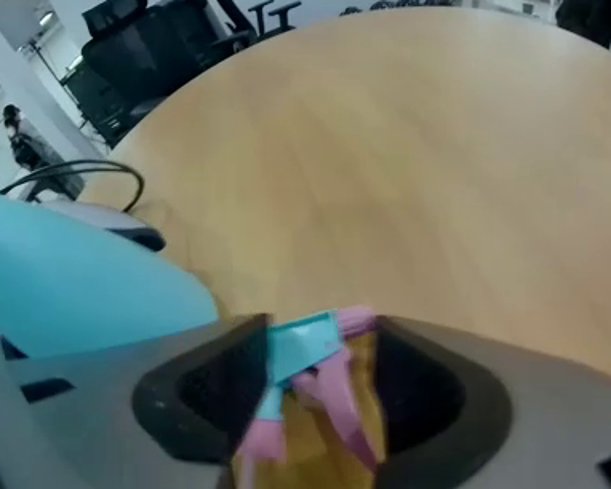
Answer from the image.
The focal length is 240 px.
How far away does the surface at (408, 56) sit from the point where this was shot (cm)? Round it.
about 25 cm
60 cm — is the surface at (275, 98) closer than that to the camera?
yes
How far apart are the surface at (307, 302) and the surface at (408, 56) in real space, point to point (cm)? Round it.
about 34 cm
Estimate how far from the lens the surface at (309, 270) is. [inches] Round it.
about 6 in
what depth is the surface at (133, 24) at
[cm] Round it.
about 74 cm
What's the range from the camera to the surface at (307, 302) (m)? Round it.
about 0.14 m
